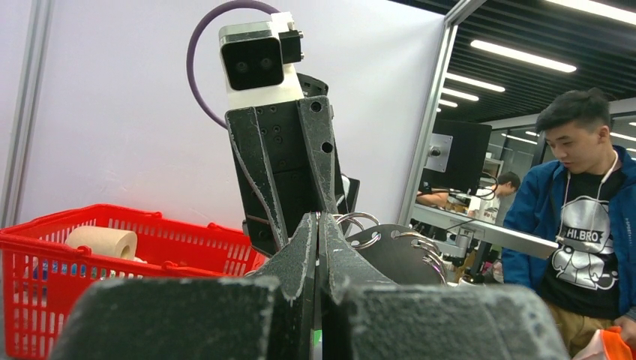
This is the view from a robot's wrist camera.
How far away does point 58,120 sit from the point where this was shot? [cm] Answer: Approximately 84.1 cm.
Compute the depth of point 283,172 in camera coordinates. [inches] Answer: Depth: 9.6 in.
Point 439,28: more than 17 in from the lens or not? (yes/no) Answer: Yes
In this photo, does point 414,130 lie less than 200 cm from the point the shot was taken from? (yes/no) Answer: Yes
